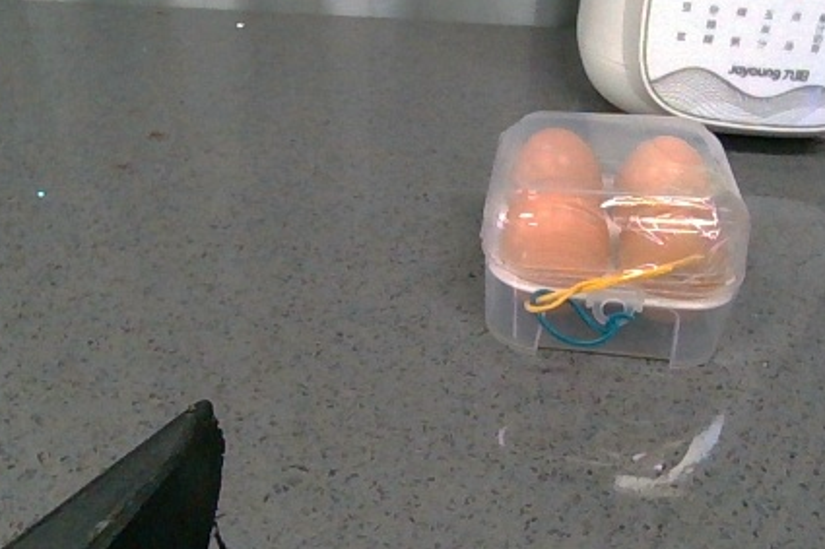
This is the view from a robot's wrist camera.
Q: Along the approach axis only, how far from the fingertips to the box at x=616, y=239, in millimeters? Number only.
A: 175
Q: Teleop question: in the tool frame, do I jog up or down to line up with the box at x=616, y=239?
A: down
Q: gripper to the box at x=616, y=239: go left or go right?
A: right
